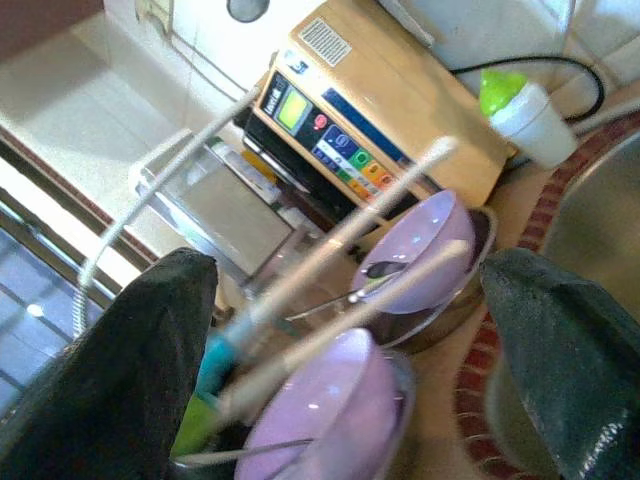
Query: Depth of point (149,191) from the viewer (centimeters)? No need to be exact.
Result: 46 centimeters
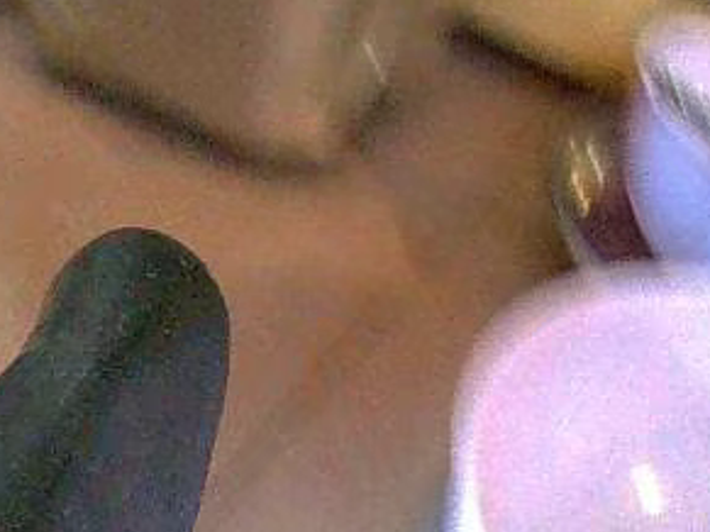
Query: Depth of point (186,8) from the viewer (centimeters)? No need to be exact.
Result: 29 centimeters
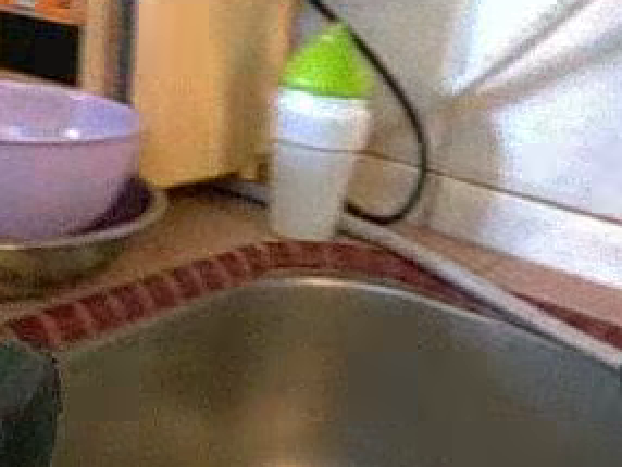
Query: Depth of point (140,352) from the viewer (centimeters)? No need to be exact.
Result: 39 centimeters
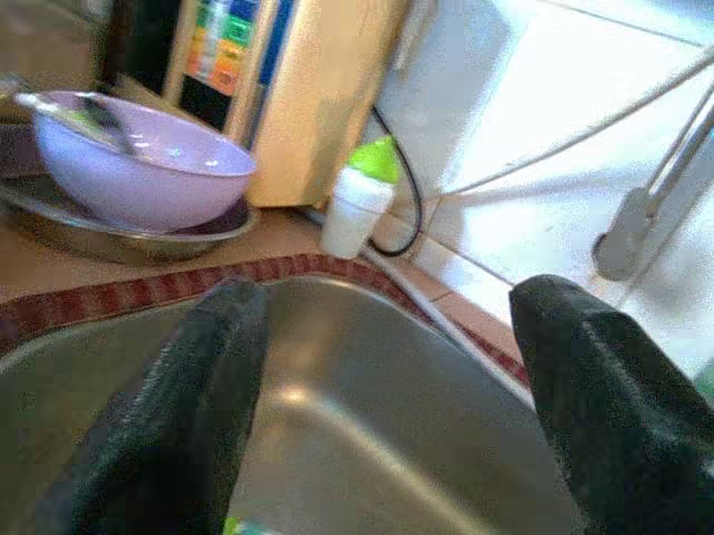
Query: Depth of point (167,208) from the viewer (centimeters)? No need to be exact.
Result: 28 centimeters
